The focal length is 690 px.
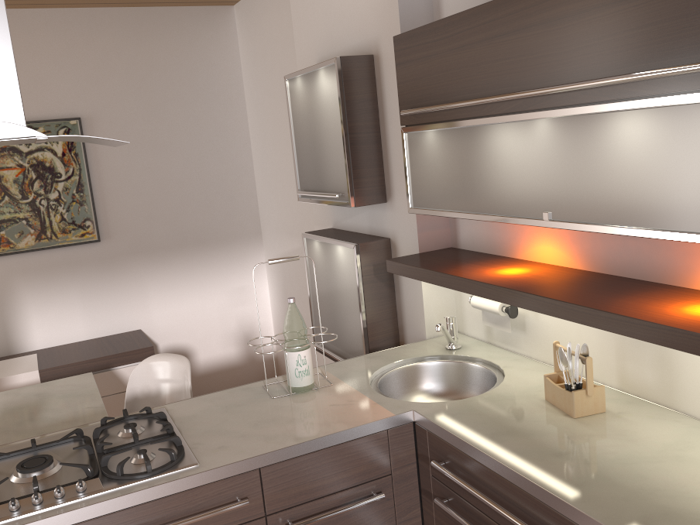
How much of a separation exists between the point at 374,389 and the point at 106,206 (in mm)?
2848

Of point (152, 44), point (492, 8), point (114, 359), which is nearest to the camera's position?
point (492, 8)

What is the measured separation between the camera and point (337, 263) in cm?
303

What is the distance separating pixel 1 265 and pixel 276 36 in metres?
2.22

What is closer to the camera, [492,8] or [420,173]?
[492,8]

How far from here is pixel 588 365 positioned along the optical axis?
6.17 ft

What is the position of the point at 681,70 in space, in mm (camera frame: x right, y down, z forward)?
(630, -365, 1306)

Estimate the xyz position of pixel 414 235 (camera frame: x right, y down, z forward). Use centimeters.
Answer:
(25, -11, 270)

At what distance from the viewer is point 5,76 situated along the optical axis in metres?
1.63

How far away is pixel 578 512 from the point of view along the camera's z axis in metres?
1.47

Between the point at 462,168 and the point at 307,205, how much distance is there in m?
2.09

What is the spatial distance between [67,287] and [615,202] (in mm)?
3774

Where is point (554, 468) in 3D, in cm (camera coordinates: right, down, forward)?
(49, 49, 165)

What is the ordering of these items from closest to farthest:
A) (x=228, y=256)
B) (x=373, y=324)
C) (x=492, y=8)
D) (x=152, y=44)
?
(x=492, y=8) → (x=373, y=324) → (x=152, y=44) → (x=228, y=256)

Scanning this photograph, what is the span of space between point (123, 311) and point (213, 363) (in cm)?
74

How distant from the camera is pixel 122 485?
5.77ft

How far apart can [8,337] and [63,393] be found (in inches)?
62.9

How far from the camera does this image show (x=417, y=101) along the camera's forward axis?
222 cm

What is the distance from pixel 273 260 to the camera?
2285 millimetres

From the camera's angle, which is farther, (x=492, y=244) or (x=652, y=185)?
(x=492, y=244)

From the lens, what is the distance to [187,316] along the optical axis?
4.79 meters

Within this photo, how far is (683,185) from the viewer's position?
1393 mm
